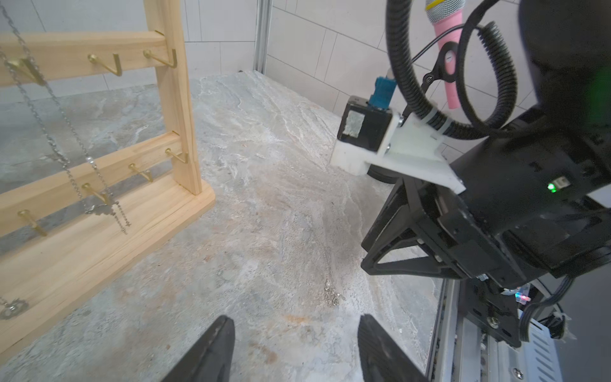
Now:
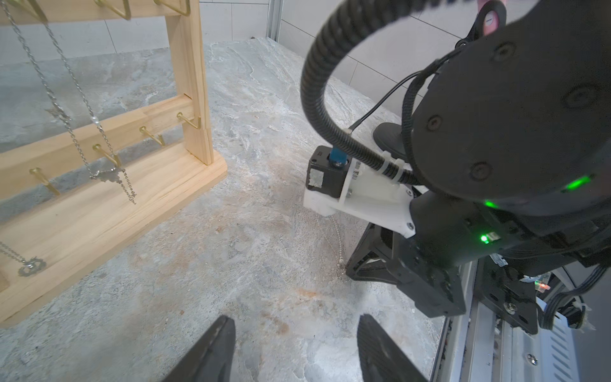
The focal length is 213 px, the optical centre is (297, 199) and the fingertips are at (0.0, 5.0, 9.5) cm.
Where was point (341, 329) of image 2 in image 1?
[330, 354]
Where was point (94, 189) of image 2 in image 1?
[83, 224]
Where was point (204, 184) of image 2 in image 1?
[193, 214]
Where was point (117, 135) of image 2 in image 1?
[109, 172]
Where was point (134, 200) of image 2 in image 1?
[126, 231]
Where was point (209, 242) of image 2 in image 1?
[197, 272]
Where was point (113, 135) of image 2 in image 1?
[105, 172]
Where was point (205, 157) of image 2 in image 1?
[193, 188]
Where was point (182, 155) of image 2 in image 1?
[171, 186]
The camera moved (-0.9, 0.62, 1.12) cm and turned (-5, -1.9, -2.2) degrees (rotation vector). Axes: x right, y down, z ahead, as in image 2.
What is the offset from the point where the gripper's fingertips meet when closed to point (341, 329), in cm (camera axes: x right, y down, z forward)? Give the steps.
In image 1: (330, 354)
Lens distortion: small
Without the rotation = (330, 354) rotated by (5, 1.9, 2.2) degrees = (330, 329)
Disparity in x = 330 − 341 = -11 px
Pixels from centre = 330 − 297 = 33 px
Depth = (focal length × move right − pixels from centre × move ahead) ÷ disparity = (213 × (-0.9) − 33 × 1.12) ÷ (-11) = (-191.7 − 36.96) ÷ (-11) = -228.66 ÷ (-11) = 20.8 cm
Right of the camera ≈ 4.4 cm
Down from the camera ≈ 11.8 cm
From the fingertips = (right, down, depth) − fingertips = (4.4, 11.8, 20.8) − (0.0, 5.0, 9.5) = (4.4, 6.8, 11.3) cm
Would the fingertips close on that exact spot? no
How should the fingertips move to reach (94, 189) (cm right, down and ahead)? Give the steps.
In image 1: (83, 224)
Lens distortion: small
Without the rotation = (83, 224) rotated by (5, 1.9, 2.2) degrees = (97, 197)
Disparity in y = 197 − 189 = 8 px, too small to triangulate
Depth ≈ 22.9 cm
Right of the camera = (x − centre x) × depth ÷ focal length = (94 − 297) × 22.9 ÷ 213 = -21.8 cm
Down from the camera = (y − centre y) × depth ÷ focal length = (189 − 199) × 22.9 ÷ 213 = -1.1 cm
From the fingertips = (right, down, depth) − fingertips = (-21.8, -1.1, 22.9) − (0.0, 5.0, 9.5) = (-21.8, -6.1, 13.4) cm
Would the fingertips close on that exact spot? no
